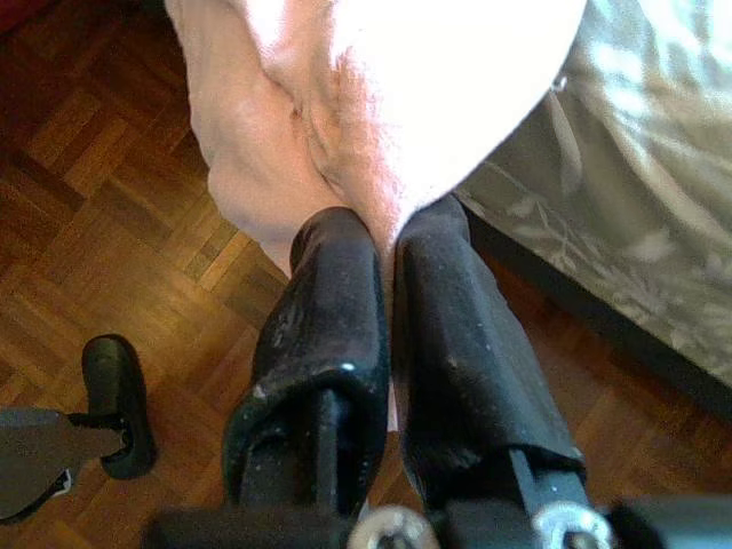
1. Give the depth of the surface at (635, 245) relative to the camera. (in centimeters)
The camera is 40.6 cm from the surface at (635, 245).
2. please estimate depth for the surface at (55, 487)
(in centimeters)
The depth is 44.9 cm.
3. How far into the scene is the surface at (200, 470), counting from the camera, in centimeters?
Somewhere near 64.7 cm.
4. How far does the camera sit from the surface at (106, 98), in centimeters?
I'd say 69.1 cm.
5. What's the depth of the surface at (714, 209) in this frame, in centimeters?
It's 33.6 cm away.
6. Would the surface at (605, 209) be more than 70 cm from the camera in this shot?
nope
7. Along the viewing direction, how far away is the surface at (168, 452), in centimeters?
Around 64.7 cm.
